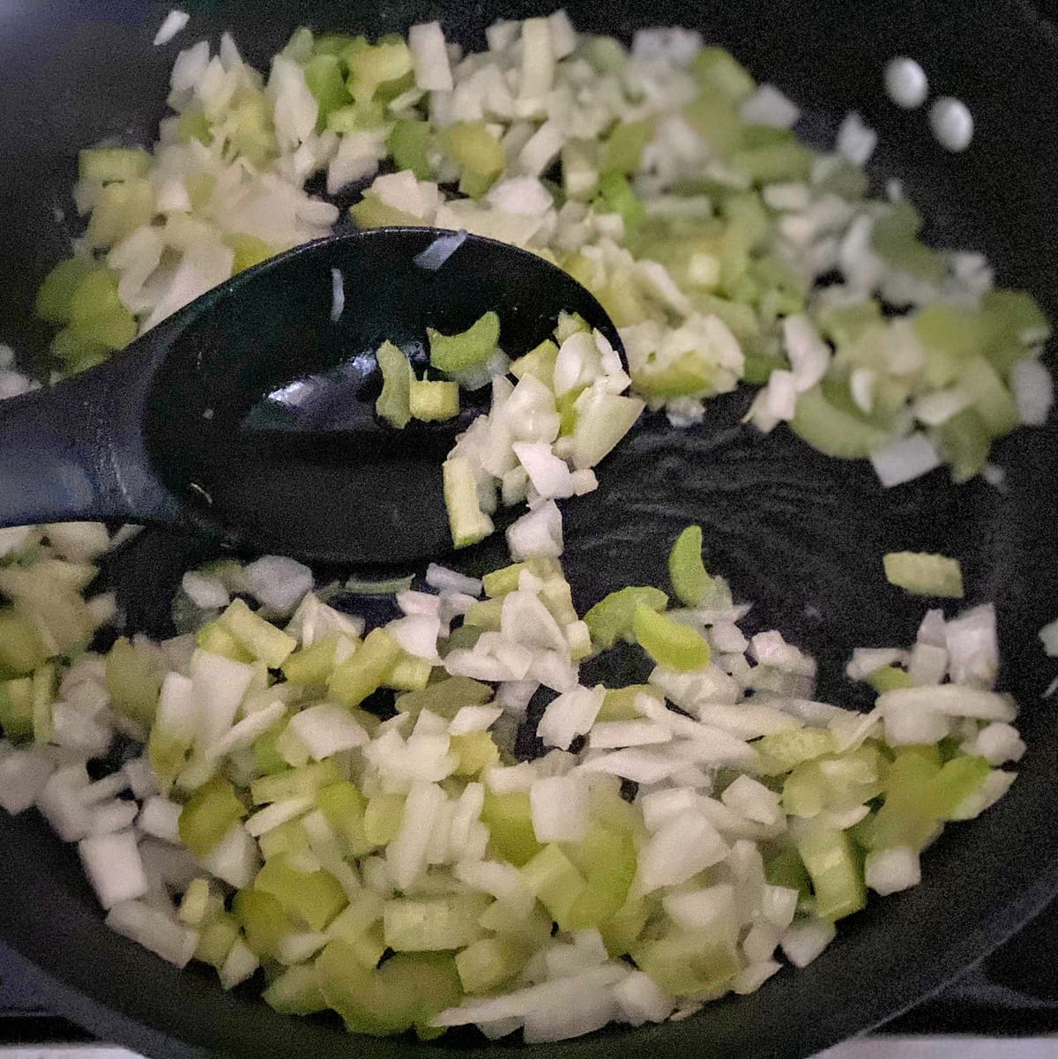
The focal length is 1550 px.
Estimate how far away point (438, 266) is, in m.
0.364
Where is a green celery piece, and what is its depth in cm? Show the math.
Pixel: (388, 989)
Opposite edges: (319, 984), (462, 995)
Apparent size = √((462 − 319)² + (995 − 984)²) = 143 px
Actual size ≈ 2.8 cm
Distance from the camera = focal length × actual size ÷ apparent size = 1550 × 2.8 ÷ 143 = 30.3 cm
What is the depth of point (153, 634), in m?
0.358
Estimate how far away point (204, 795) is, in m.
0.326
